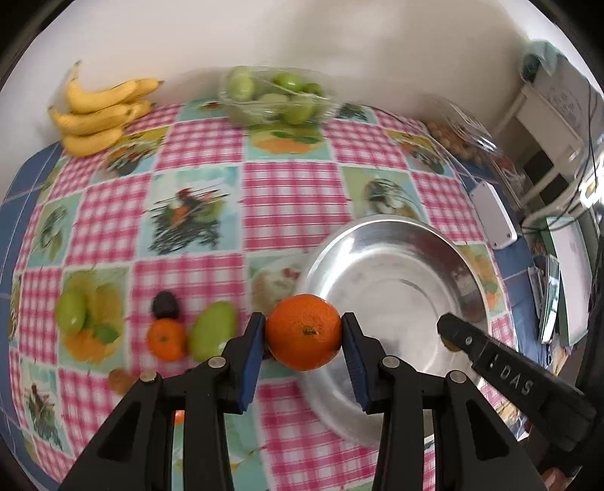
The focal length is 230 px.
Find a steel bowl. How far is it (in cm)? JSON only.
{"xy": [391, 270], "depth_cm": 23.7}
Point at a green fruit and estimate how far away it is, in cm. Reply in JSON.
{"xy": [214, 326], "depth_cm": 16.1}
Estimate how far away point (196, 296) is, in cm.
19.6
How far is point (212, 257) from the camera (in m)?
0.213
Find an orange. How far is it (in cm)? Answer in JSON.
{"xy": [302, 326], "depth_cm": 10.2}
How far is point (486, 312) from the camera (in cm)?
20.0
